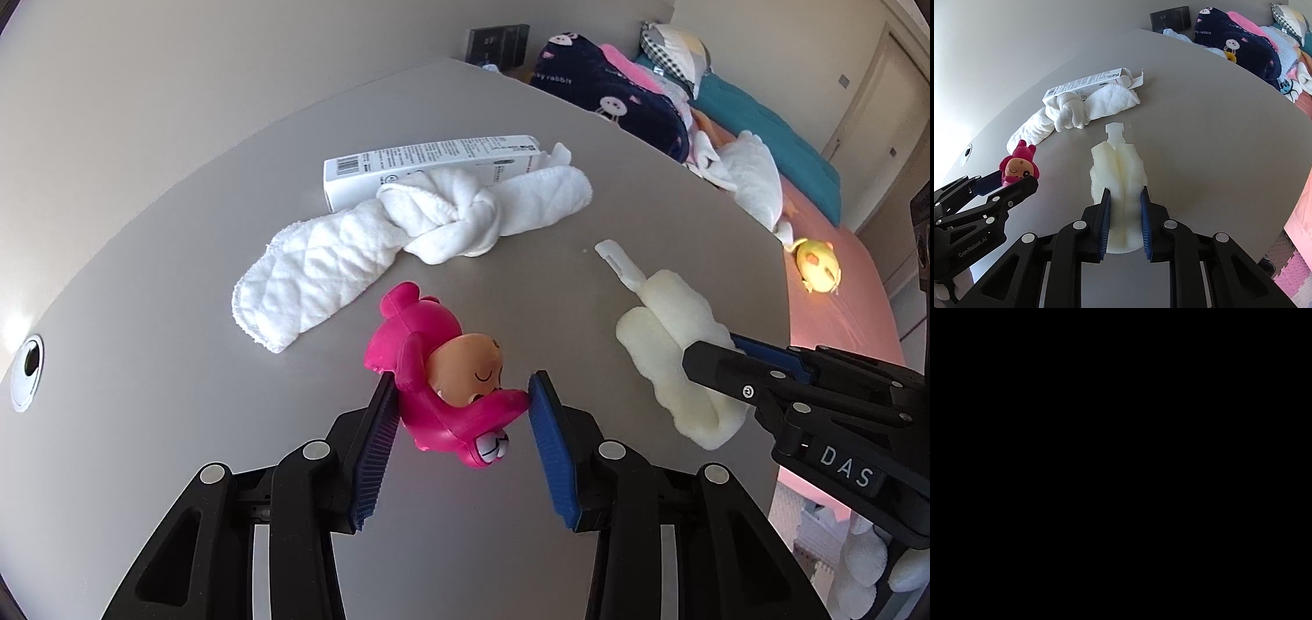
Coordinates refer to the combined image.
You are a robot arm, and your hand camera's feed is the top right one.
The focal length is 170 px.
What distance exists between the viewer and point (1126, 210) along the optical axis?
0.108 meters

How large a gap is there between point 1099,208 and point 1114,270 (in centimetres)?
8.4

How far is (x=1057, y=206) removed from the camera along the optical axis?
0.175 m

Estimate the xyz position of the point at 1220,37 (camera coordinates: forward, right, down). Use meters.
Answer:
(0.344, 0.279, -0.331)

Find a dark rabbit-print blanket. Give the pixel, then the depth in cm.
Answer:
[1237,44], 30.7 cm

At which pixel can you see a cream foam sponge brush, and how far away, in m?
(1118,174), 0.124 m

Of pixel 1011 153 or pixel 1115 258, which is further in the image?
pixel 1011 153

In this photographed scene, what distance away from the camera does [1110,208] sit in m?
0.109

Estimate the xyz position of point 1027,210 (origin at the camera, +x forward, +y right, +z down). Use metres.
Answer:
(0.180, -0.118, 0.071)

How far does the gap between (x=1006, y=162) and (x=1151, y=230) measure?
6.33 inches

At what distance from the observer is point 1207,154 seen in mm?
165

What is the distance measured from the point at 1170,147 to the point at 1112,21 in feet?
1.216

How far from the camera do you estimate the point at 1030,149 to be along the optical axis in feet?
0.579

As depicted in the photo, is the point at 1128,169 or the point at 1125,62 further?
the point at 1125,62

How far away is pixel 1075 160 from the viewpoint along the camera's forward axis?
0.656ft

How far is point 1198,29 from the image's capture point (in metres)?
0.389

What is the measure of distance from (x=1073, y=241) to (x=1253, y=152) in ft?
0.628

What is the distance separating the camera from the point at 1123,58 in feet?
0.988

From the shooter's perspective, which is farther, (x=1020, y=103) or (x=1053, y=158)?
(x=1020, y=103)
